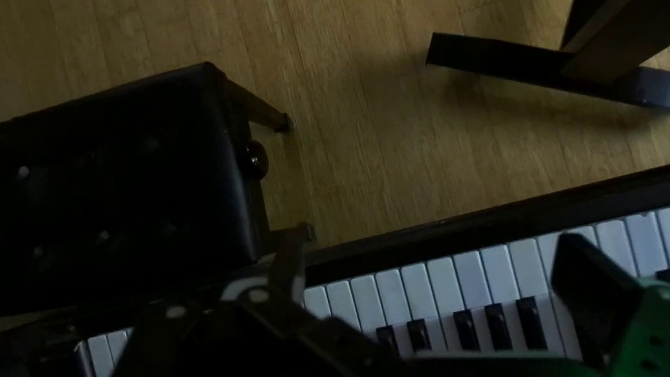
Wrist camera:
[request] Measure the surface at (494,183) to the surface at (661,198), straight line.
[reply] about 746 mm
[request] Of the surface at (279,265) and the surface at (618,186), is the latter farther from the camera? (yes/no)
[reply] yes
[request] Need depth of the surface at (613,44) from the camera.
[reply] about 727 mm
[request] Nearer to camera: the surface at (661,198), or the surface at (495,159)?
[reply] the surface at (661,198)
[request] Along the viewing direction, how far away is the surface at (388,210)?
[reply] about 1169 mm
